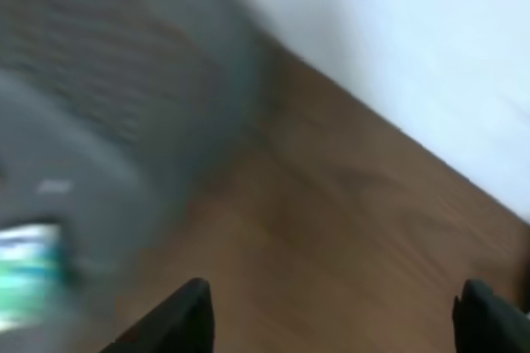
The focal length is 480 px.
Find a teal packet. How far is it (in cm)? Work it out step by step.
Location: (14, 271)
Edge pixels: (14, 228), (16, 328)
Size in pixels = √((16 − 14)² + (328 − 228)²) = 100 px
Real size ≈ 7.5 cm
Distance from the camera = focal length × real size / size in pixels = 480 × 7.5 / 100 = 36.0 cm
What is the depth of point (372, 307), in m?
0.513
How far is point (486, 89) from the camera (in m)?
0.500
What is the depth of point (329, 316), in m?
0.492
